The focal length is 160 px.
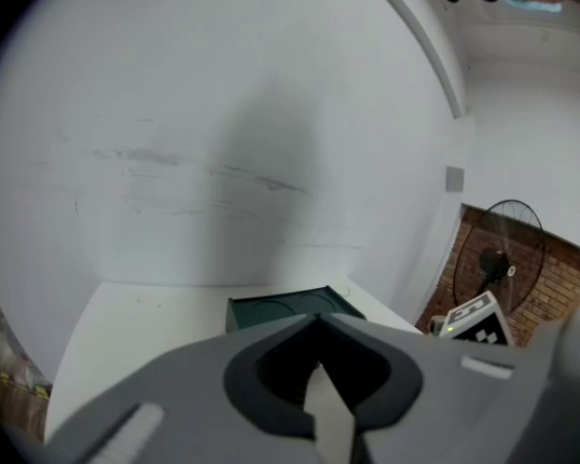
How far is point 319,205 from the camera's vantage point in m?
0.47

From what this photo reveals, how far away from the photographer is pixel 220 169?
1.082ft

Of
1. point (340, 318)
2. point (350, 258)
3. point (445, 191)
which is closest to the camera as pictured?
point (340, 318)

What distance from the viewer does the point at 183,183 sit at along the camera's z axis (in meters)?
0.30

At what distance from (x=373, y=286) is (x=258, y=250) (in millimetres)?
713

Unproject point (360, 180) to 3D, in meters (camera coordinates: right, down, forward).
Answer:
(0.239, -0.179, 0.513)

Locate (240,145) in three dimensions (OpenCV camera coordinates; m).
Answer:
(-0.109, -0.188, 0.330)

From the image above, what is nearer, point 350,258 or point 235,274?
point 235,274

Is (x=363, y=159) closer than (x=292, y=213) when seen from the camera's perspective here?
No

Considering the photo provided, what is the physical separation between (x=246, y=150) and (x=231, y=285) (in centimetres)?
33.7

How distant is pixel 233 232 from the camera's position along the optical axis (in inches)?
15.12

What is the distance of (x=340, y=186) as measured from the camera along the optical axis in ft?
1.58

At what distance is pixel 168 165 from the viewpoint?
0.28 meters

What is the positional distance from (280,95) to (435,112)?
3.342 feet

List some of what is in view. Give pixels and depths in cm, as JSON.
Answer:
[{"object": "box", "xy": [282, 309], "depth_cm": 29.0}]

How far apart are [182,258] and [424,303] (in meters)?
1.85

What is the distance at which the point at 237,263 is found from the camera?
1.352 feet

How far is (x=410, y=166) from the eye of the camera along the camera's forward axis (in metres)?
0.64
